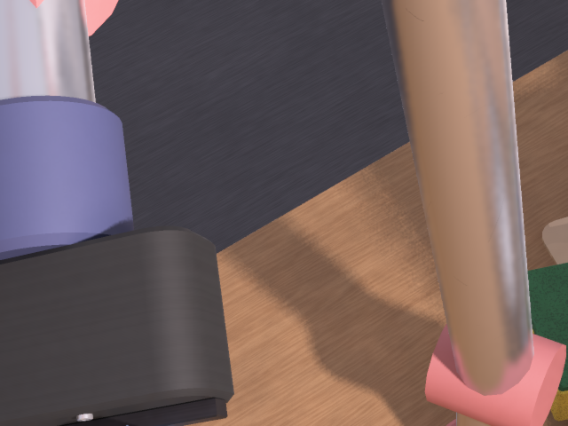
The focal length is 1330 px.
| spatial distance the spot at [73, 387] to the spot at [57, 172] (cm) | 6.7 |
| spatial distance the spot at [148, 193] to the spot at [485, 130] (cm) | 174.5 |
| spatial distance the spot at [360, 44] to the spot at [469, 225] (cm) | 190.3 |
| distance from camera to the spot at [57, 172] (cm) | 41.5 |
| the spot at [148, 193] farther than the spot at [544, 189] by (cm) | 120.7 |
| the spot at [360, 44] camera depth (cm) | 245.4 |
